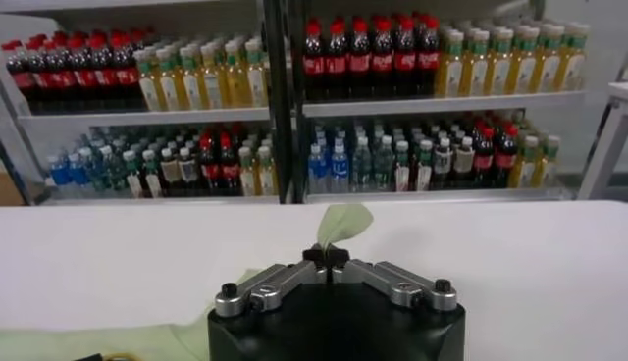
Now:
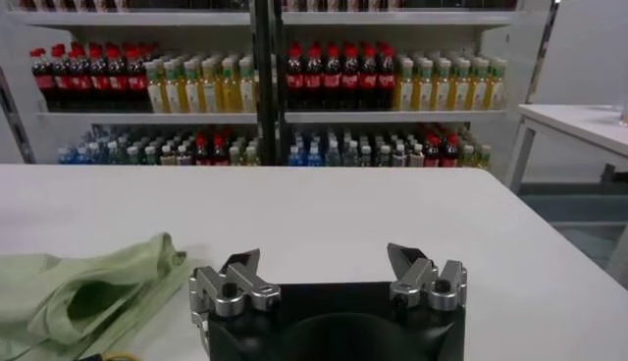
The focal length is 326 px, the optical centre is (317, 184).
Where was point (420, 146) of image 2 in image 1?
[470, 140]
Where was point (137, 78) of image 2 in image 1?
[127, 71]
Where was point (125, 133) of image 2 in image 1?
[121, 135]
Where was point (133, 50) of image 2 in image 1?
[123, 37]
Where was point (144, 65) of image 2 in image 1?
[135, 54]
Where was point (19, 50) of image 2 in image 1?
out of view
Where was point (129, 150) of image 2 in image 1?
[125, 155]
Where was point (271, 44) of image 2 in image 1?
[283, 21]
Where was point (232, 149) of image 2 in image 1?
[242, 150]
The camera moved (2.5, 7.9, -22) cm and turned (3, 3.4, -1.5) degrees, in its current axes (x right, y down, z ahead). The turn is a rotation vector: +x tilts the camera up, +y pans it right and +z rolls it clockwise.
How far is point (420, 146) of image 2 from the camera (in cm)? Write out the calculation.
In image 1: (470, 140)
Lens distortion: small
With the camera's turn undone = (470, 140) rotated by (-3, -3.4, 1.5) degrees = (447, 162)
Disparity in x = 447 - 420 = 27 px
Pixels from centre = 447 - 317 = 130 px
Depth = (focal length · move right - pixels from centre · move ahead) / disparity = (326 · 2.5 - 130 · (-22)) / 27 = (815 - (-2860)) / 27 = 3675 / 27 = 136.1 cm
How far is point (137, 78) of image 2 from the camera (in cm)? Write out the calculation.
In image 1: (127, 71)
Lens distortion: small
With the camera's turn undone = (127, 71) rotated by (-3, -3.4, 1.5) degrees = (107, 81)
Disparity in x = 107 - 137 = -30 px
Pixels from centre = 107 - 317 = -210 px
Depth = (focal length · move right - pixels from centre · move ahead) / disparity = (326 · 2.5 - (-210) · (-22)) / (-30) = (815 - 4620) / (-30) = -3805 / (-30) = 126.8 cm
